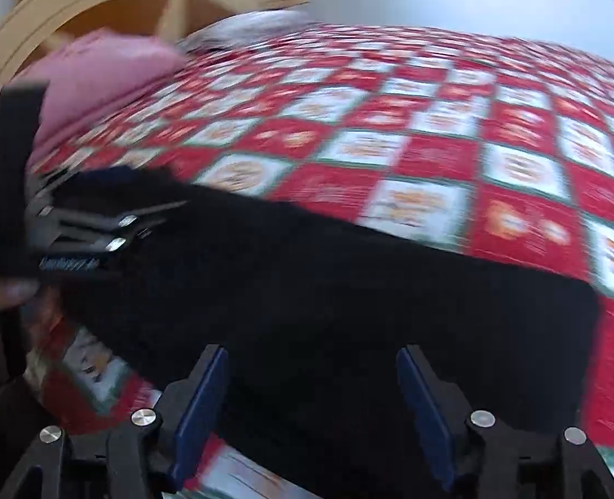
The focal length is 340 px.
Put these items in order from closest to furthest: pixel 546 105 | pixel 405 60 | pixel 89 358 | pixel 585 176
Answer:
pixel 89 358 < pixel 585 176 < pixel 546 105 < pixel 405 60

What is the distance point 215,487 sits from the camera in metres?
0.137

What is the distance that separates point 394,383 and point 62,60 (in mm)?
958

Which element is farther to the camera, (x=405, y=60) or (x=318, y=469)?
(x=405, y=60)

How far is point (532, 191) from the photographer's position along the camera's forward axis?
0.245 meters

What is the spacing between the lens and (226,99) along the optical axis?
1.798 ft

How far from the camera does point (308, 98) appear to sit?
47.9 cm

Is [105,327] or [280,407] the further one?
[105,327]

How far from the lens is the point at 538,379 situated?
13.2 centimetres

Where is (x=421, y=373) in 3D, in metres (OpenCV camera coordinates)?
(0.034, 0.037, 0.092)

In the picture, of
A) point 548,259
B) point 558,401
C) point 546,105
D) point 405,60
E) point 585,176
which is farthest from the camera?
point 405,60

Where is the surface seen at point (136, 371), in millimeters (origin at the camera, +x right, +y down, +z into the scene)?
(-111, 78, 190)

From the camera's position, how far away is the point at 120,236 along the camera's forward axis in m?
0.165

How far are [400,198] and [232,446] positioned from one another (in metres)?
0.217

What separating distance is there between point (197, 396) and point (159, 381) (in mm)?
119

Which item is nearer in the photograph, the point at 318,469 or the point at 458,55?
the point at 318,469

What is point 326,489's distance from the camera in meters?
0.125

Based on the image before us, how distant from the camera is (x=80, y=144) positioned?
546 mm

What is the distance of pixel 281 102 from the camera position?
0.476 meters

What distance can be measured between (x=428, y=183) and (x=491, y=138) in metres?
0.134

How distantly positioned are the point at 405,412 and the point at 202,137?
397 millimetres

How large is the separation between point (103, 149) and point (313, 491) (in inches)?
22.47

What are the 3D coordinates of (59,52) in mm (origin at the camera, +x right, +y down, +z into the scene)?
(-726, -588, 666)
